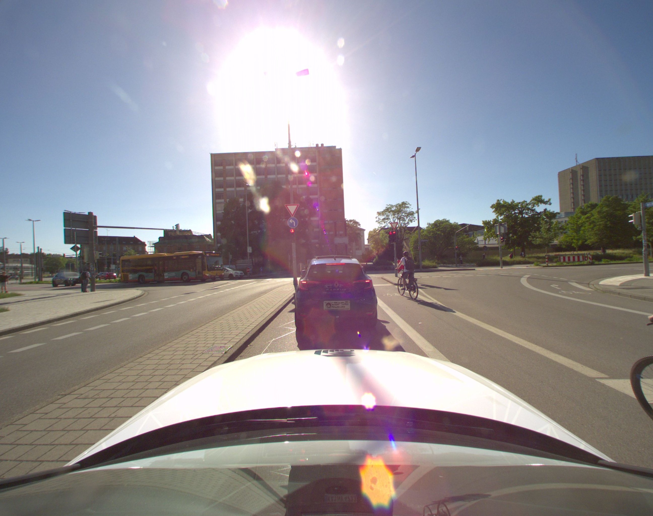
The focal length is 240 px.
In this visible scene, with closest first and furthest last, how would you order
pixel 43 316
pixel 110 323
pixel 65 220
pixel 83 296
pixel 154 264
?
pixel 110 323
pixel 43 316
pixel 83 296
pixel 65 220
pixel 154 264

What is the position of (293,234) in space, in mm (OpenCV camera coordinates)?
(-9571, -5463, 62354)

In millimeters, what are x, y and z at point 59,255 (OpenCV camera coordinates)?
(-62489, -160, 56148)

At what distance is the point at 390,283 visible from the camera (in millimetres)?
14020

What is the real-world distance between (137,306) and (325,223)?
234 ft

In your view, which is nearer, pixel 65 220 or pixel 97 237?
pixel 65 220

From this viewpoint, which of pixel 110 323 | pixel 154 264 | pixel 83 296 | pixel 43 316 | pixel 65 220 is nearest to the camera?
pixel 110 323

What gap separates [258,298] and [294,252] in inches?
1766

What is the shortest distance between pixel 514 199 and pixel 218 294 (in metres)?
51.8

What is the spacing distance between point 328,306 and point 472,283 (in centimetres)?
1107

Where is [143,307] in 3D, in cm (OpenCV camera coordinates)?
(-715, 192, 933)

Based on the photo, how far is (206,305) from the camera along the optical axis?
8778 millimetres

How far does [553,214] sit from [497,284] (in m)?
42.4

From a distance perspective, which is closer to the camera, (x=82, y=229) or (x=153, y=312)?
(x=153, y=312)

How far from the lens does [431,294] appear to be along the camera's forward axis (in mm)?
9766

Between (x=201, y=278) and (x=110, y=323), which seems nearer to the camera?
(x=110, y=323)

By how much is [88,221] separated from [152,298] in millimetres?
12995

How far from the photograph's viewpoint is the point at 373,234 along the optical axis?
78.4m

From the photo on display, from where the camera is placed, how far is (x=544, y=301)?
7.84 m

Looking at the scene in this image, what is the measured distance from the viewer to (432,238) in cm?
4206

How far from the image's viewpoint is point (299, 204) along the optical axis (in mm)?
14102

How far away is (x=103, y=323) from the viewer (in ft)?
22.6

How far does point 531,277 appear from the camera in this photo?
13.9 meters
